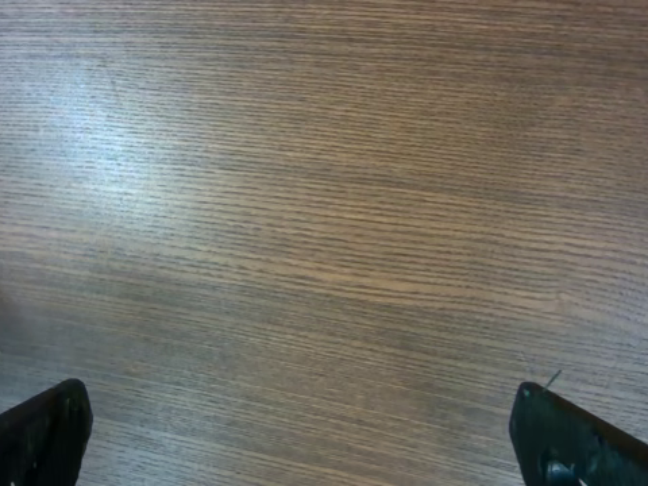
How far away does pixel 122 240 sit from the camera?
0.696ft

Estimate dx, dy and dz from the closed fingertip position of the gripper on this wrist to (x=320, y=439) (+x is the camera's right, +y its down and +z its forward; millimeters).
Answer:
(4, 58, 112)

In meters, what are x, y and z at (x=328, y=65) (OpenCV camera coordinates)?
(0.002, -0.080, 0.196)

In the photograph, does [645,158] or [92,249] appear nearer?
[645,158]

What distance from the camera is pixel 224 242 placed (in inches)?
8.12

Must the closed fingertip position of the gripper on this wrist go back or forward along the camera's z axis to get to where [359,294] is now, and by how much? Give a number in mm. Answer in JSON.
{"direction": "forward", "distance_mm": 106}

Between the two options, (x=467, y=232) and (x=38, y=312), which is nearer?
(x=467, y=232)

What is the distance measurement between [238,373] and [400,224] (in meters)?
0.104

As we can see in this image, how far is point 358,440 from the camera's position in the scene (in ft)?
0.671

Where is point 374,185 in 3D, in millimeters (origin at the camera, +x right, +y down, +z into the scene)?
(22, -26, 197)

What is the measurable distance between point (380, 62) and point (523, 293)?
0.388 feet

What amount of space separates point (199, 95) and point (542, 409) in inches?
7.30

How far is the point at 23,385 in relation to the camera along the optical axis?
223mm

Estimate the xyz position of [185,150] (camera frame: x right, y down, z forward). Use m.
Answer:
(-0.066, -0.044, 0.206)

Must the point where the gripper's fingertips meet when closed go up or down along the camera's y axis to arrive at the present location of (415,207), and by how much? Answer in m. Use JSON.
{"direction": "up", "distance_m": 0.050}

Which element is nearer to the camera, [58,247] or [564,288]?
[564,288]

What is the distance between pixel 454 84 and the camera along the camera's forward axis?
19.1cm

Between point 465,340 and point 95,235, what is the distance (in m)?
0.184

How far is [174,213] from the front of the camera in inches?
8.20

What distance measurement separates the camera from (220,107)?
203mm

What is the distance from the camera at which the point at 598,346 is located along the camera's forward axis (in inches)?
7.50

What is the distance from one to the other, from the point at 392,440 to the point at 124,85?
21.1 centimetres

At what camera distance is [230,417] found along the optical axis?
21.1 cm

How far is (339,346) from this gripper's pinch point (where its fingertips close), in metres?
0.110

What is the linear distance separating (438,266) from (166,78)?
0.505 ft
